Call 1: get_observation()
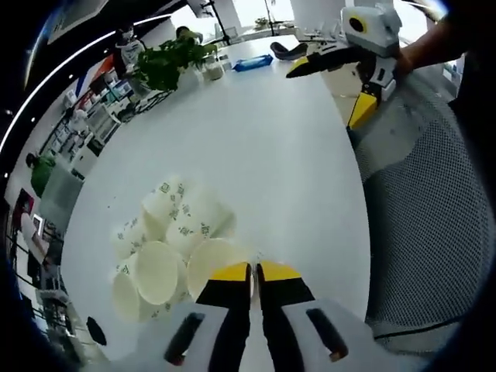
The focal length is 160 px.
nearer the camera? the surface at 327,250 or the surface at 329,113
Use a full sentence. Of the surface at 327,250 and the surface at 329,113, nearest the camera position is the surface at 327,250.
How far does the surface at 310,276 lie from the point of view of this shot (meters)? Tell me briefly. The depth of the surface at 310,276 is 0.170 m.
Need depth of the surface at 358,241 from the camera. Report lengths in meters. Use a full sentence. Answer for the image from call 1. The picture puts the surface at 358,241 at a depth of 0.173 m.
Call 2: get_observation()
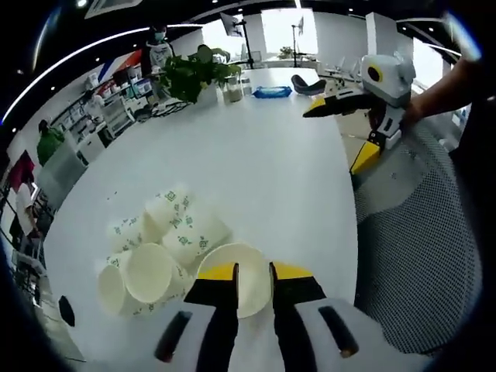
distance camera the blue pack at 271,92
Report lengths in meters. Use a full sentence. The picture puts the blue pack at 271,92 at a depth of 0.654 m.
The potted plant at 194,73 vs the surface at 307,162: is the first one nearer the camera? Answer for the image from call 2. No.
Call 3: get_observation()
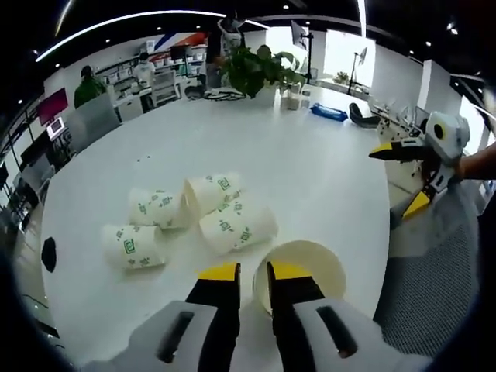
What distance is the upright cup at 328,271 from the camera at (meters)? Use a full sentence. Relative to the camera, the upright cup at 328,271 sits at a depth of 0.109 m.
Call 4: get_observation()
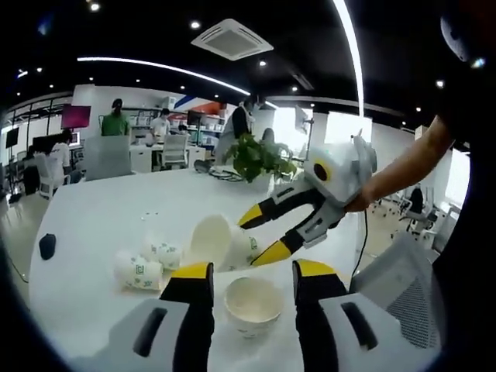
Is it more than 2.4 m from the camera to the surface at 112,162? No.
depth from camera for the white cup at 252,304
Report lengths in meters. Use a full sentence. Relative to the camera, the white cup at 252,304 sits at a depth of 0.152 m.
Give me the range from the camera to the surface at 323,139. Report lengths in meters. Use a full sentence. The camera sees the surface at 323,139 at a depth of 5.233 m.
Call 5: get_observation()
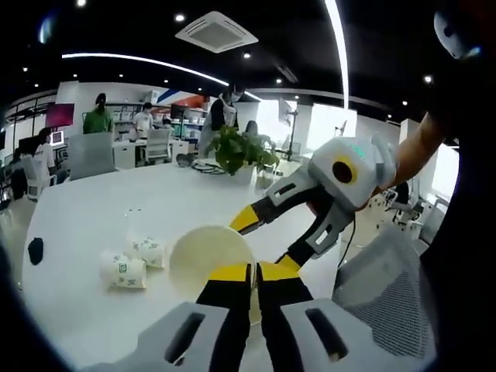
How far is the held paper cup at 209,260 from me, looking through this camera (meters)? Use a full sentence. Looking through the camera, the held paper cup at 209,260 is about 0.113 m away.
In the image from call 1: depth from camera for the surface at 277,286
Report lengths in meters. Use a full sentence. The picture puts the surface at 277,286 at a depth of 0.070 m.
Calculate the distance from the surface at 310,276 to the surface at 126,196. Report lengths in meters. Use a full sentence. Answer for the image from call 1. The straight-line distance between the surface at 310,276 and the surface at 126,196 is 0.457 m.
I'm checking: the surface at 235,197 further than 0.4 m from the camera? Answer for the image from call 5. Yes.
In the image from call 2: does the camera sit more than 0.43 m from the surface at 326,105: No.
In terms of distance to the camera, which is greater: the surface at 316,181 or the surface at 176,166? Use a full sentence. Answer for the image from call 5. Out of the surface at 316,181 and the surface at 176,166, the one further from the camera is the surface at 176,166.
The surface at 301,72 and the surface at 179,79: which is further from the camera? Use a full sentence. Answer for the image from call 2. Comparing the surface at 179,79 and the surface at 301,72, the more distant object is the surface at 301,72.
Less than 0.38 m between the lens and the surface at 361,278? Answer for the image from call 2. Yes.
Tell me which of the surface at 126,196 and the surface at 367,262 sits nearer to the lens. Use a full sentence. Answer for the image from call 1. Checking the surface at 126,196 against the surface at 367,262, the one with less depth is the surface at 367,262.
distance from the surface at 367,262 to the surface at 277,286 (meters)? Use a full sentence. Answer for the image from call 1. The surface at 367,262 and the surface at 277,286 sit about 0.167 m from each other.
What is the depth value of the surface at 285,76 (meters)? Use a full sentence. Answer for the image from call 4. The camera sees the surface at 285,76 at a depth of 3.721 m.
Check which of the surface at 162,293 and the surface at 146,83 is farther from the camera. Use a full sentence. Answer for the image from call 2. For the surface at 162,293 versus the surface at 146,83, the deeper object is the surface at 146,83.
